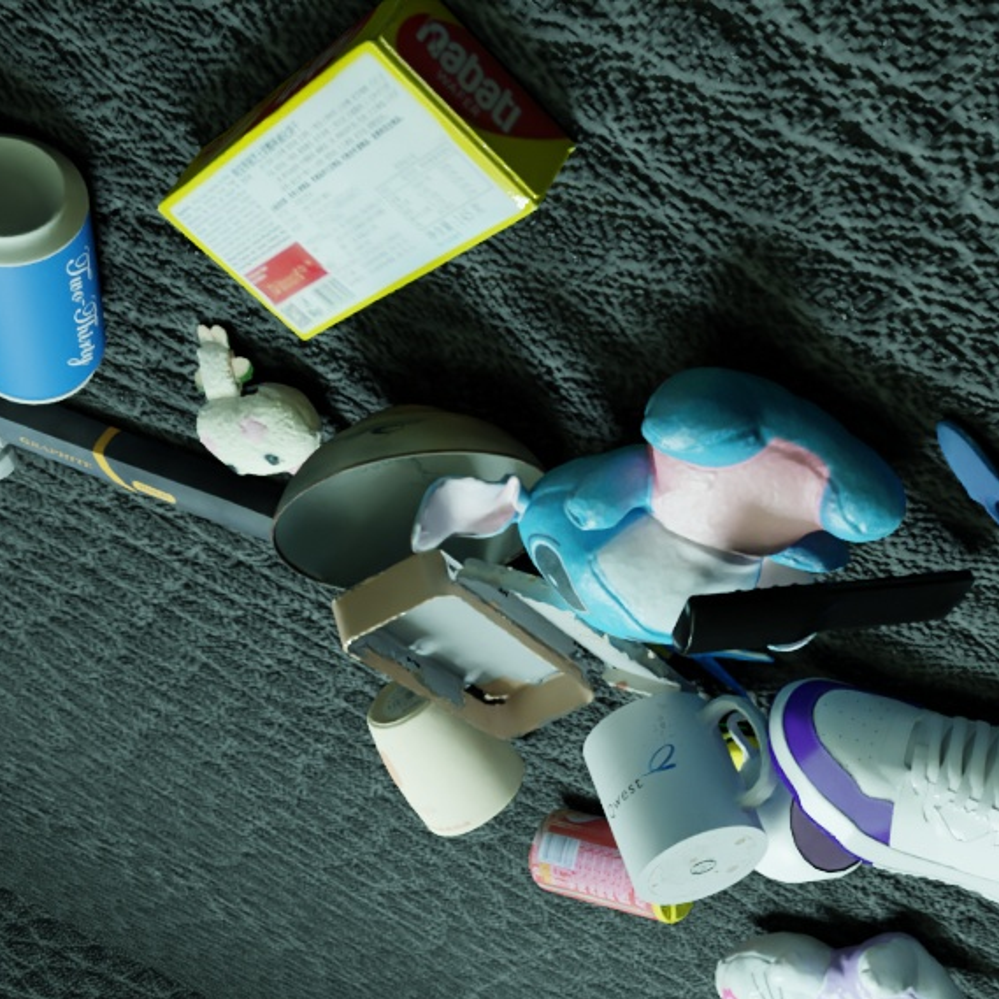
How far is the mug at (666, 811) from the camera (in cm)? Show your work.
Edge pixels: (677, 691), (677, 903)
True size ≈ 12.6 cm
Apparent size = 903 − 691 = 212 px
Focal length ≈ 1610 px
Depth = focal length × true size ÷ apparent size = 1610 × 12.6 ÷ 212 = 95.7 cm
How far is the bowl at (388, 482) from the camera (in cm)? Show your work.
Edge pixels: (275, 513), (542, 470)
True size ≈ 14.4 cm
Apparent size = √((542 − 275)² + (513 − 470)²) = 270 px
Depth = focal length × true size ÷ apparent size = 1610 × 14.4 ÷ 270 = 85.9 cm
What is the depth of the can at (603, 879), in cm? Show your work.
Edge pixels: (528, 859), (691, 906)
True size ≈ 13.2 cm
Apparent size = √((691 − 528)² + (906 − 859)²) = 170 px
Depth = focal length × true size ÷ apparent size = 1610 × 13.2 ÷ 170 = 125.0 cm
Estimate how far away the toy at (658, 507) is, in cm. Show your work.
Edge pixels: (413, 547), (903, 492)
True size ≈ 23.3 cm
Apparent size = √((903 − 413)² + (547 − 492)²) = 493 px
Depth = focal length × true size ÷ apparent size = 1610 × 23.3 ÷ 493 = 76.1 cm
